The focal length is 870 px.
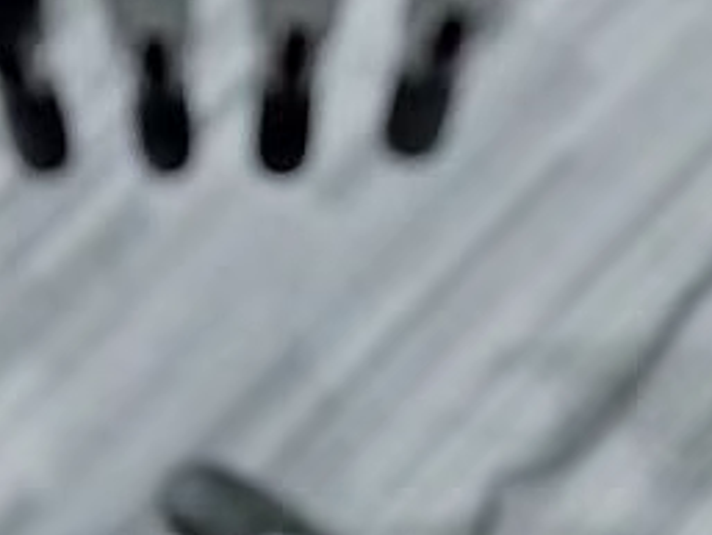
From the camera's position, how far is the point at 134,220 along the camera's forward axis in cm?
62.3

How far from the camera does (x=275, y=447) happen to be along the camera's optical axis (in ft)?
1.944

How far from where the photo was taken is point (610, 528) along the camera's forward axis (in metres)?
0.592

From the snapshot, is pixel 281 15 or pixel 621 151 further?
pixel 621 151

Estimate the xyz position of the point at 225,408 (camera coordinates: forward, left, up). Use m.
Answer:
(0.596, 0.090, -0.098)

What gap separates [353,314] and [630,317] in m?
0.186

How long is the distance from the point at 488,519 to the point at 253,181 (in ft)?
0.934

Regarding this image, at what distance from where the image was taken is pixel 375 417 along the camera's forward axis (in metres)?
0.601

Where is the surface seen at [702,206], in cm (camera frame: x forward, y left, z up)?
(63.9, -23.3, 4.0)

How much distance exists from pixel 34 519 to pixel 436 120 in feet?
1.733

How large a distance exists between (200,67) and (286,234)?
0.473ft

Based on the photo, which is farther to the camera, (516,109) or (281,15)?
(516,109)

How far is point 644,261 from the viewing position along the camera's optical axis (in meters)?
0.630

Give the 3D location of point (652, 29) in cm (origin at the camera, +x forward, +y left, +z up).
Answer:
(66.5, -20.7, 16.8)

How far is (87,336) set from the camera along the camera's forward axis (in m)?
0.602

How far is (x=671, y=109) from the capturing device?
65.2 cm

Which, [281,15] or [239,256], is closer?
[281,15]

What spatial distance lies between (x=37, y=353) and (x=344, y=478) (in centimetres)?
23.4

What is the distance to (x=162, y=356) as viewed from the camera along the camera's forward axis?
1.974 feet

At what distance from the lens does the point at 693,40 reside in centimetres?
66.3

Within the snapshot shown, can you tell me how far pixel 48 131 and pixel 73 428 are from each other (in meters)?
0.486
